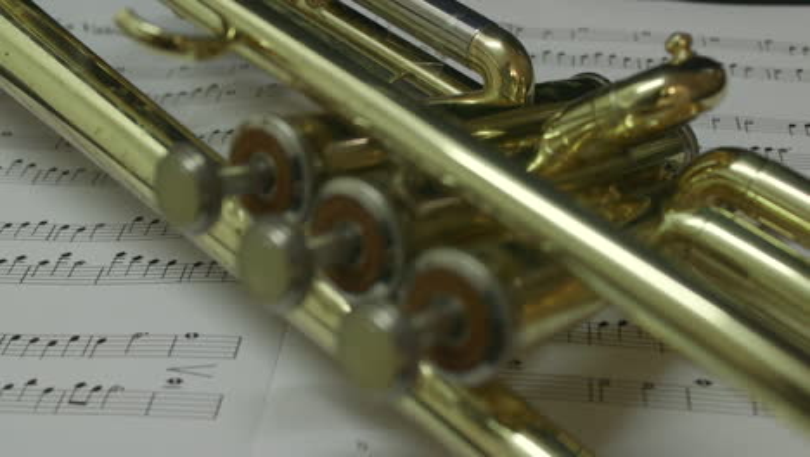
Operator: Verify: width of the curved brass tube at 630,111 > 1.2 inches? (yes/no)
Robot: No
